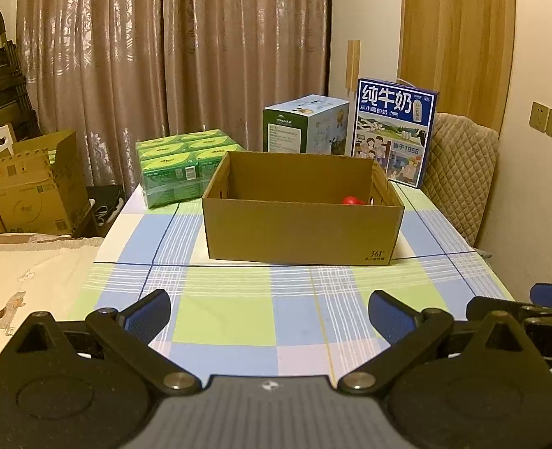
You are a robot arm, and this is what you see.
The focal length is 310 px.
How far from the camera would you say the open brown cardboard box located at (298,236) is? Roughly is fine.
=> 514 millimeters
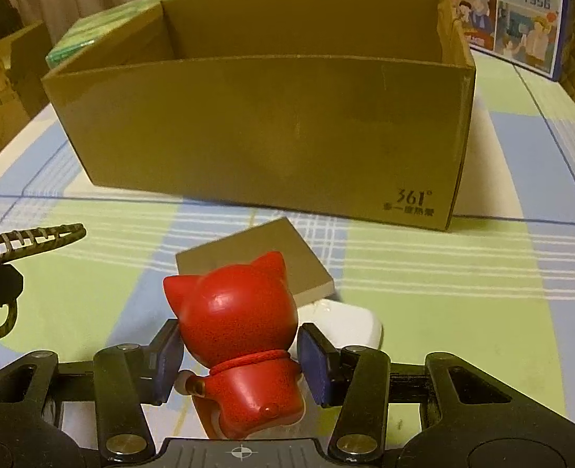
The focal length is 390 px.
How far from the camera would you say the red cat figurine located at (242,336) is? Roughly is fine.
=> 118 millimeters
